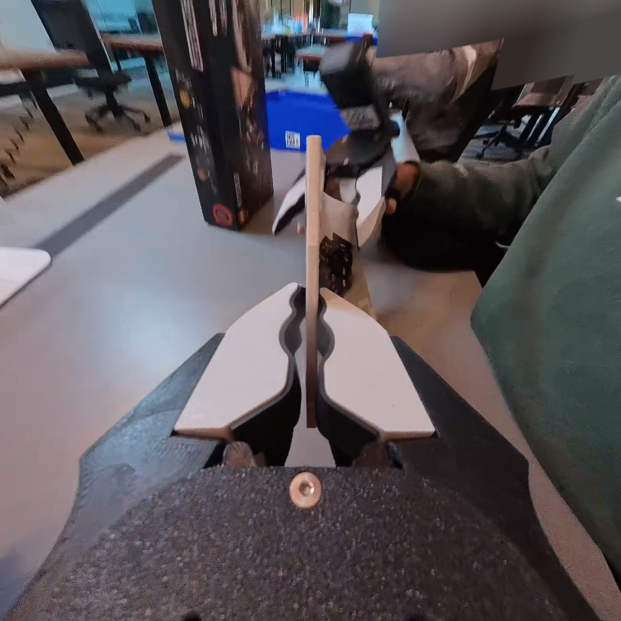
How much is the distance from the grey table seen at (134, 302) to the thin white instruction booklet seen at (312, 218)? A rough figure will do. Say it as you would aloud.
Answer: twenty-eight centimetres
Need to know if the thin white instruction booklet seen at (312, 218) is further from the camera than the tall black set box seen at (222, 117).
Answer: no
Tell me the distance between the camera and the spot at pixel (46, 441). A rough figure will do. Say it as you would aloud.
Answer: twenty centimetres
